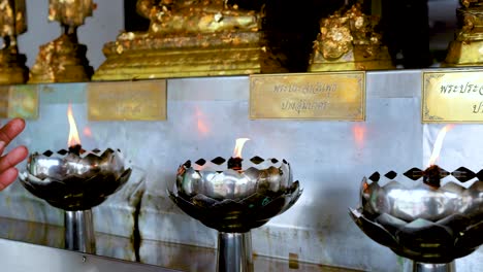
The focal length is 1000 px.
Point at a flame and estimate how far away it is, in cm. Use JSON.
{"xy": [72, 129], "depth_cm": 139.4}
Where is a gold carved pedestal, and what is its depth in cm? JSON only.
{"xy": [349, 43], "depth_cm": 137.4}
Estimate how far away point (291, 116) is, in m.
1.359
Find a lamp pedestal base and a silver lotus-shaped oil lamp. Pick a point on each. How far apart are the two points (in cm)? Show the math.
Lamp pedestal base: pixel (79, 231), depth: about 136.9 cm
Silver lotus-shaped oil lamp: pixel (75, 184), depth: about 132.9 cm
Gap across the image: about 6.6 cm
Depth gap = 136.9 - 132.9 = 4.0 cm
Total distance = sqrt(gap across the image^2 + depth gap^2) = sqrt(6.6^2 + 4.0^2) = 7.7 cm
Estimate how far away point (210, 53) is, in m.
1.512
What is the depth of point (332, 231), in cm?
133.0
